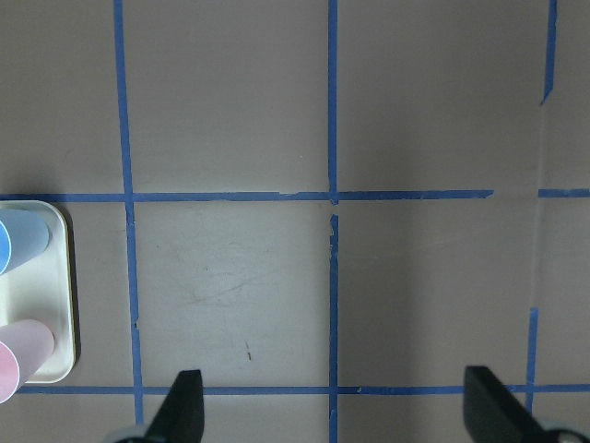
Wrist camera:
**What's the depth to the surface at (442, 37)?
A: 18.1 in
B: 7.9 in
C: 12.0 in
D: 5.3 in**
A

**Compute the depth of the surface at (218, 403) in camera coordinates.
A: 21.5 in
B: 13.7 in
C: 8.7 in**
A

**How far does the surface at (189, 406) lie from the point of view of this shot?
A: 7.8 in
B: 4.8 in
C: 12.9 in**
B

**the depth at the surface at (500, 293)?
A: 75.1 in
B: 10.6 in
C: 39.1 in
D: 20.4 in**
D

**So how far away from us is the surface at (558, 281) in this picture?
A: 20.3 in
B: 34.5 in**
A

